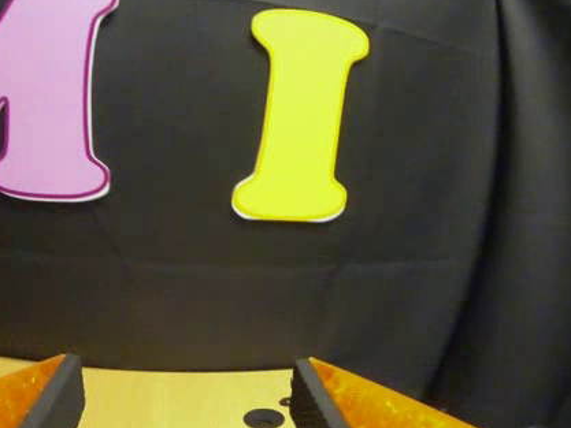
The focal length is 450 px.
What distance separates point <99, 279> from the camera? A rough figure will do.
approximately 21 in
How far off is point <327, 188> from whoever took this picture? A rough figure will do.
approximately 24 in
I'm trying to figure out how much farther back point <531, 36> is than point <11, 182>. Any idea? A rough figure will do.
approximately 8 in
Point <11, 182> to point <327, 188>, how far? A rough figure will do.
approximately 16 in
Which of point <134, 78> and point <262, 350> is at the greater distance from the camera?
point <262, 350>
Give me the depth of point <536, 43>. A rough figure will do.
approximately 26 in
